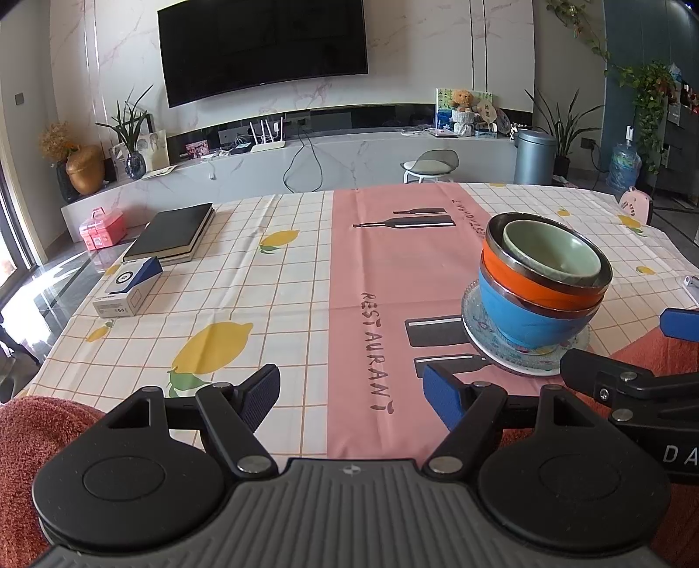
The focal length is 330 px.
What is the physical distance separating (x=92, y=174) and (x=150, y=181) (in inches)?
21.41

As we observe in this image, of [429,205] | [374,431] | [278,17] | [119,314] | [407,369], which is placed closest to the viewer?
[374,431]

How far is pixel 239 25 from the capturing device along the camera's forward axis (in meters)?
1.251

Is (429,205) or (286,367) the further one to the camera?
(429,205)

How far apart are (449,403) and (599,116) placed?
278.4cm

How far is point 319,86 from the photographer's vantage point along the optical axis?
1.604 m

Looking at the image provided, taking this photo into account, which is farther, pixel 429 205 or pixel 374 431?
pixel 429 205

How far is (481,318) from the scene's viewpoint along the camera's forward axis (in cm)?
30.4

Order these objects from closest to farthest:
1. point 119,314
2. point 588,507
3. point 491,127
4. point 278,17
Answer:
point 588,507 → point 119,314 → point 278,17 → point 491,127

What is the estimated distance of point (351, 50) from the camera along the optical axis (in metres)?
1.411

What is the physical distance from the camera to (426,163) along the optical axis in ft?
4.662

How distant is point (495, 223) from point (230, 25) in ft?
6.128

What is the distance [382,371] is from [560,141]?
2.167m

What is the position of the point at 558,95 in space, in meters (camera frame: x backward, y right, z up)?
(-1.615, 1.439, 1.360)

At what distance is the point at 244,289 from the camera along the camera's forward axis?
1.341 ft

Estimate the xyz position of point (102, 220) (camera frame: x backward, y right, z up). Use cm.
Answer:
(-147.8, -146.6, 41.8)

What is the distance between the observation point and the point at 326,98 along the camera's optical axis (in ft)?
5.429

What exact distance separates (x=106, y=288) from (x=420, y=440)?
45.8cm

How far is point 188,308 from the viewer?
1.266 ft

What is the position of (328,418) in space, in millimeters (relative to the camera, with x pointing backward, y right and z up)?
(-255, -18, -105)

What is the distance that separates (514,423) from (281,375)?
0.241m

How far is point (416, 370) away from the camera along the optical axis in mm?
289

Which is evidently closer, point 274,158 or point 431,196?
point 431,196
